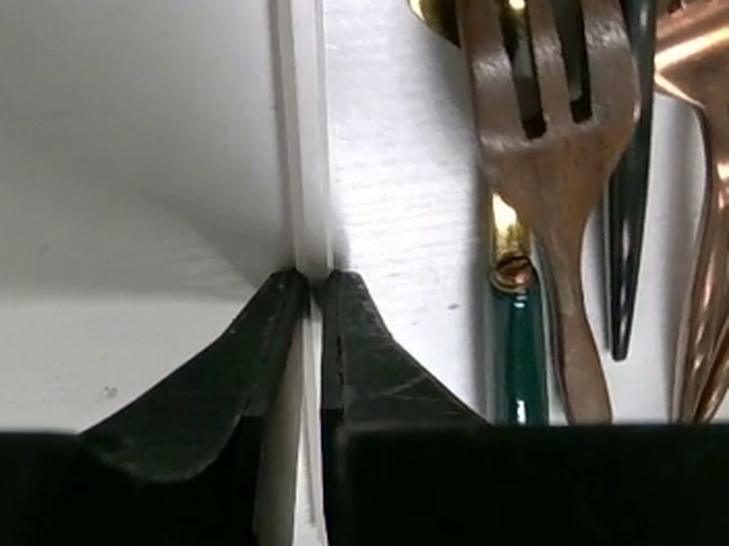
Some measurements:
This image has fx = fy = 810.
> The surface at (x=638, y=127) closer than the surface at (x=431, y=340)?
yep
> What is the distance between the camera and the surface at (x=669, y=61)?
0.125 m
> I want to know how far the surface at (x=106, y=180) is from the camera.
0.120 m
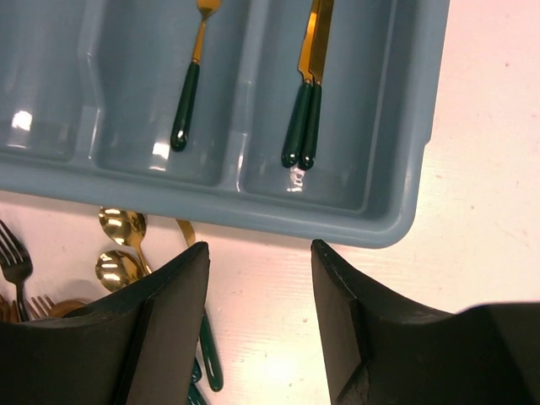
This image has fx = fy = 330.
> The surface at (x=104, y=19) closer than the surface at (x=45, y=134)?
yep
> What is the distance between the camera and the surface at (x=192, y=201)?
0.229 m
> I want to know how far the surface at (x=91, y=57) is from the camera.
0.244 m
